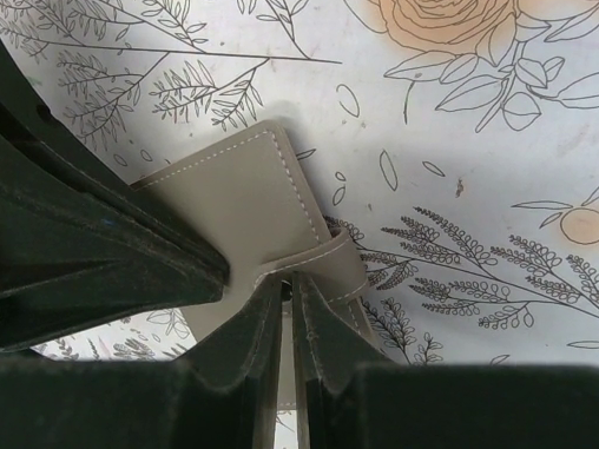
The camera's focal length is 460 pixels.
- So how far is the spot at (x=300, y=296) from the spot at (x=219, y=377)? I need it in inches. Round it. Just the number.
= 2
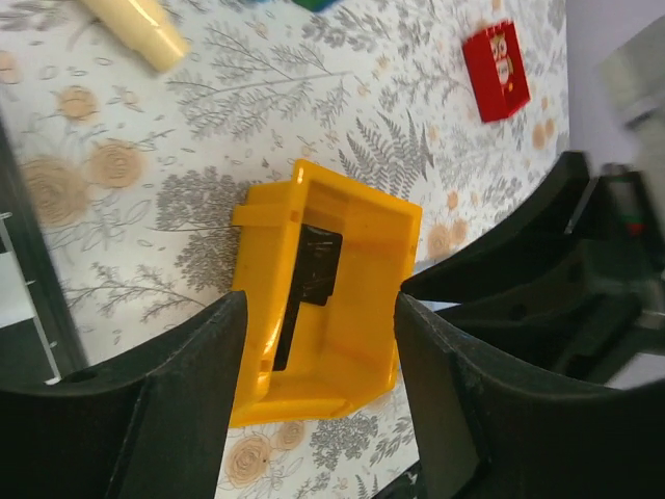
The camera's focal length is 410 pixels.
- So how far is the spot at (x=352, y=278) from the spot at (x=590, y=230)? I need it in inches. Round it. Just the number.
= 8
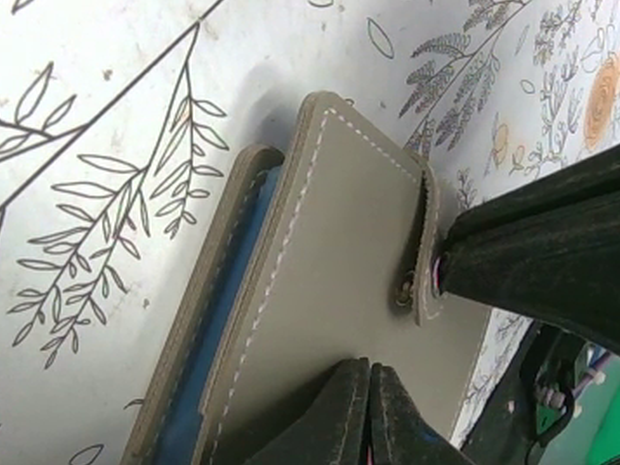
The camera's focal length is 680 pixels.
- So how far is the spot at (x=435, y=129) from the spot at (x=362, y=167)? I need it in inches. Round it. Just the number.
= 2
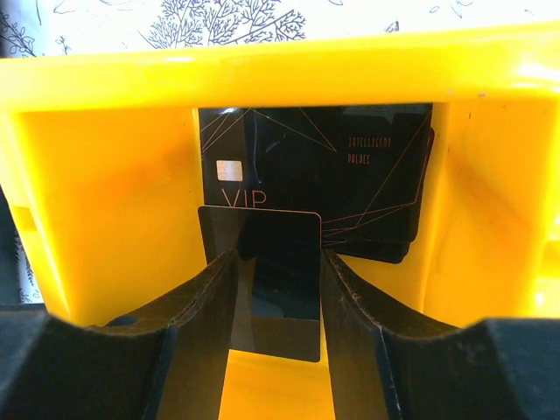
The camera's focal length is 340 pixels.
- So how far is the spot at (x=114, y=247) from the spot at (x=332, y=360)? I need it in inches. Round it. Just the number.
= 3
